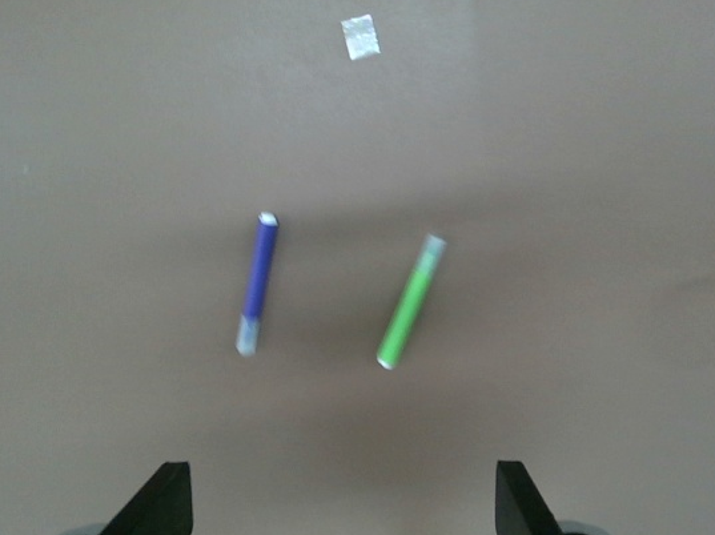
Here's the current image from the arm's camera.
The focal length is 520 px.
> Estimate the camera's range to the purple pen at [256, 282]. In cm, please.
about 46.6 cm
> Estimate how far from the lens the spot at [409, 16] is. In cm, please.
about 41.1 cm
> distance the green pen at [410, 301] and the purple pen at [256, 282]
In cm, please.
about 14.0 cm
> need distance the spot at [215, 453] to the spot at [409, 16]
In cm, please.
about 44.3 cm
> Report the depth value at the green pen at [410, 301]. In cm, please.
about 46.7 cm
